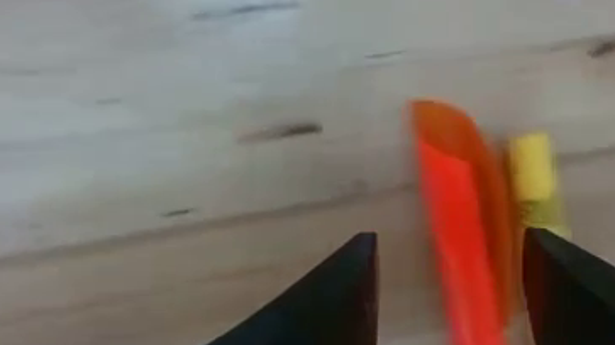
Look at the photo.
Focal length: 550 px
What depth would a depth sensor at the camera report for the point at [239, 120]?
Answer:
By my estimate, the point at [239, 120] is 4.7 inches from the camera.
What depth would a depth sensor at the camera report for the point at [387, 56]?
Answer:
By my estimate, the point at [387, 56] is 4.7 inches from the camera.
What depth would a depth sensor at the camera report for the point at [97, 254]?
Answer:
By my estimate, the point at [97, 254] is 4.9 inches from the camera.
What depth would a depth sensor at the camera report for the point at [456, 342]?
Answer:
By my estimate, the point at [456, 342] is 4.8 inches from the camera.
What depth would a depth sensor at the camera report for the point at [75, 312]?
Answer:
By my estimate, the point at [75, 312] is 4.9 inches from the camera.
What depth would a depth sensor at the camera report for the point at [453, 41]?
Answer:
By my estimate, the point at [453, 41] is 4.6 inches from the camera.
